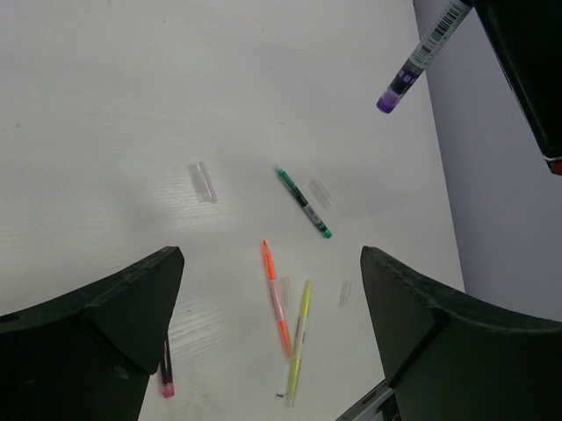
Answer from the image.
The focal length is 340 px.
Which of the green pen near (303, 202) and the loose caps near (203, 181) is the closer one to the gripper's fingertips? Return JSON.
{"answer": "loose caps"}
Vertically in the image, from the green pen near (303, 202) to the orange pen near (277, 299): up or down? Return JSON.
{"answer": "down"}
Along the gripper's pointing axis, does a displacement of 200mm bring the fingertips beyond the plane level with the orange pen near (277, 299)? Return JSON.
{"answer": true}
